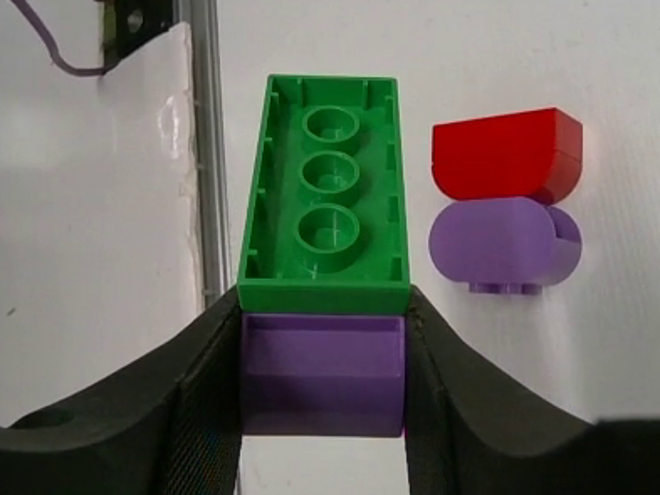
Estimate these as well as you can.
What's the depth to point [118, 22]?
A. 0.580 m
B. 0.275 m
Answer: A. 0.580 m
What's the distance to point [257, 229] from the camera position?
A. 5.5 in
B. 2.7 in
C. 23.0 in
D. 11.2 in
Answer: A. 5.5 in
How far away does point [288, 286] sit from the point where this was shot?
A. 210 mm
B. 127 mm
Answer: B. 127 mm
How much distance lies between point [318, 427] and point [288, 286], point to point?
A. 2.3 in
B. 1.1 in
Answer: B. 1.1 in
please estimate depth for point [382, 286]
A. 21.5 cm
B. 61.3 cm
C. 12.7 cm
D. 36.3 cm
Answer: C. 12.7 cm
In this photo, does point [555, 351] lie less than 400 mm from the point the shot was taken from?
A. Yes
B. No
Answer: A. Yes
